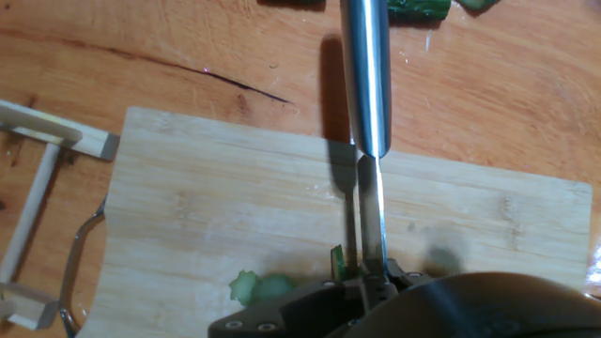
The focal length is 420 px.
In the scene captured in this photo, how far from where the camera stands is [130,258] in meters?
0.293

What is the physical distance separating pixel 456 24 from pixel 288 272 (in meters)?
0.228

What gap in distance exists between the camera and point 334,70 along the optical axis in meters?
0.327

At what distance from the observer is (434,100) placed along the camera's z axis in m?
0.324

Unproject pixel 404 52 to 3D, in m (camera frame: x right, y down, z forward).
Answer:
(0.075, -0.092, 0.329)

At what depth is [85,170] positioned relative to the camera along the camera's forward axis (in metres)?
0.319

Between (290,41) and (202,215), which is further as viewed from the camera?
(290,41)

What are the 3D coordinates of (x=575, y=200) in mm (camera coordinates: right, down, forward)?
(187, 20, 296)

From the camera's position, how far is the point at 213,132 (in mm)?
303

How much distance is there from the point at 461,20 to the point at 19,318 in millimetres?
385

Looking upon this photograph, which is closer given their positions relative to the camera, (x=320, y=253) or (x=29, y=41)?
(x=320, y=253)

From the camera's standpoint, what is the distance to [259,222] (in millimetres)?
295

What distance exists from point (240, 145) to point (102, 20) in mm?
154

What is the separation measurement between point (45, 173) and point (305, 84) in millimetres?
200

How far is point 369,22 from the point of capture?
189 millimetres

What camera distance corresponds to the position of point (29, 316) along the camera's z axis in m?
0.286

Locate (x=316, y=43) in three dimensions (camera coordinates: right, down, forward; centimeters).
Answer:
(0.8, -9.9, 33.0)

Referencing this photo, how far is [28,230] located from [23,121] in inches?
3.81

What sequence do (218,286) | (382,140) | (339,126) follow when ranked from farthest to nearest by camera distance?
(339,126), (218,286), (382,140)

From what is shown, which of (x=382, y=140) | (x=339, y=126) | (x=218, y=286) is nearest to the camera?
(x=382, y=140)

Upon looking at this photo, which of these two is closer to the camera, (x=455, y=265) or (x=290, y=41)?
(x=455, y=265)

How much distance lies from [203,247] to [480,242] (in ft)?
0.624

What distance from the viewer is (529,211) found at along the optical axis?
295 mm
